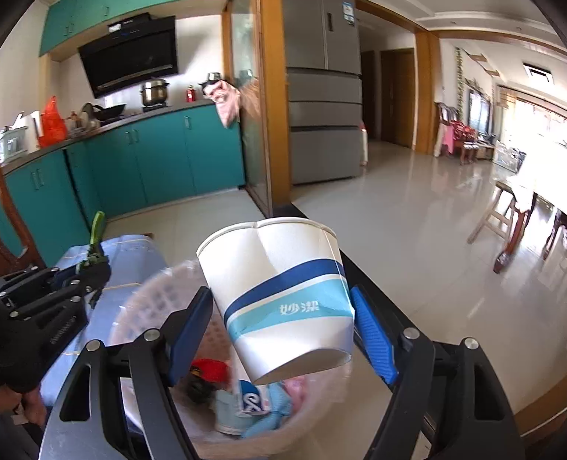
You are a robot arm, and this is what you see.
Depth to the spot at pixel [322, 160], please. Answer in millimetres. 1817 mm.
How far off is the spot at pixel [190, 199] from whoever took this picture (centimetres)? 172.9 cm.
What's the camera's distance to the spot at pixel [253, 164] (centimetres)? 151.7 cm.
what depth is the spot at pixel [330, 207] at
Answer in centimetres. 155.9 cm.
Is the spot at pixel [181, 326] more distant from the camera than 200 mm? No.
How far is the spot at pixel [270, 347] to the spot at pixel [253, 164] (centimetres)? 153.0 cm.
